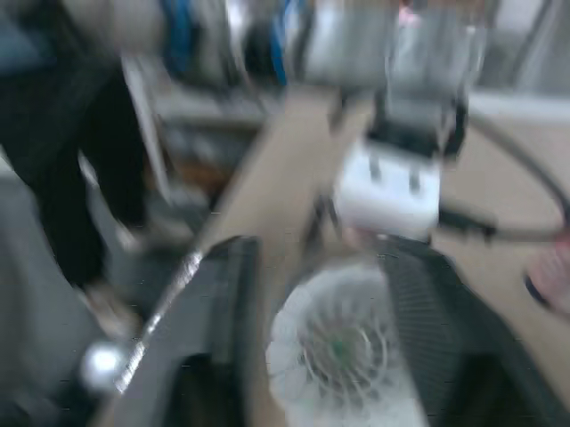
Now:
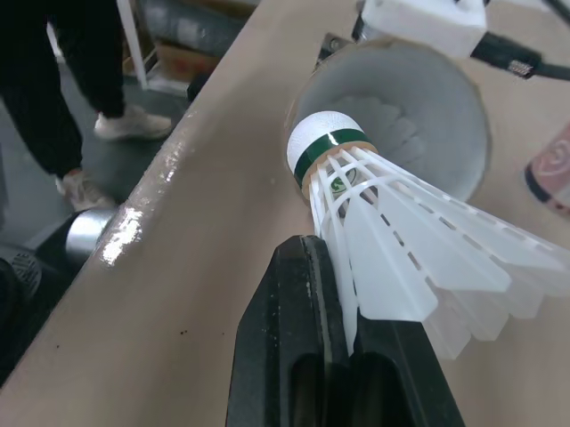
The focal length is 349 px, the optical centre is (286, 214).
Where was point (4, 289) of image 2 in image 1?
out of view
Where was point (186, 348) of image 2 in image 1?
out of view
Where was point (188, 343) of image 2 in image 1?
out of view
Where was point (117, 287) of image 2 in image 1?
out of view
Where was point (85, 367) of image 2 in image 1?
out of view
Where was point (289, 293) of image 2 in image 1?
on the gripper
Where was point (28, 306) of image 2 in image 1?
out of view
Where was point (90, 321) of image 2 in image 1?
out of view
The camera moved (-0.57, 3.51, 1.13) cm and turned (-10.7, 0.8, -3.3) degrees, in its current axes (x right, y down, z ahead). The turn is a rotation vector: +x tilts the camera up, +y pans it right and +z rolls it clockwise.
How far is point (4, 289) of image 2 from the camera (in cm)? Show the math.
Same point in image 1: out of view, so can't triangulate
Estimated depth: about 27.9 cm
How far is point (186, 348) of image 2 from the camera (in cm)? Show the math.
Same point in image 1: out of view, so can't triangulate
Estimated depth: about 17.7 cm
